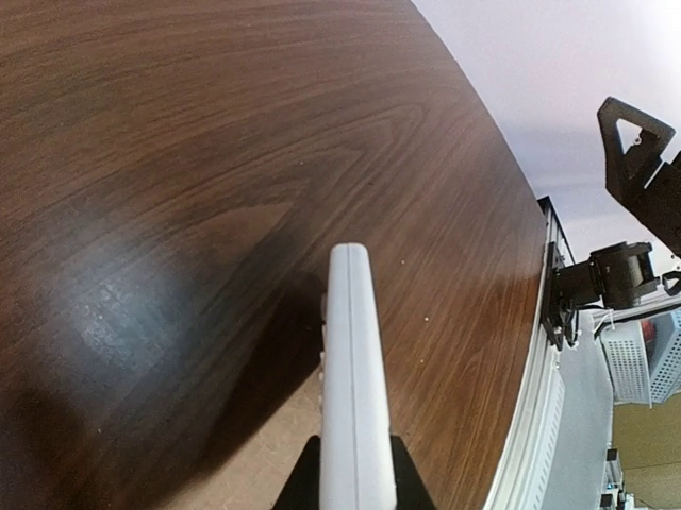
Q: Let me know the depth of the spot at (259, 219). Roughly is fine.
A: Its depth is about 17 cm.
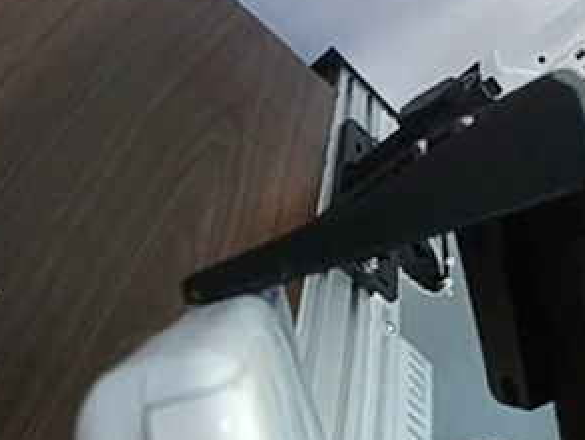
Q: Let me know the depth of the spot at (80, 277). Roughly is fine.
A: Its depth is about 30 cm.
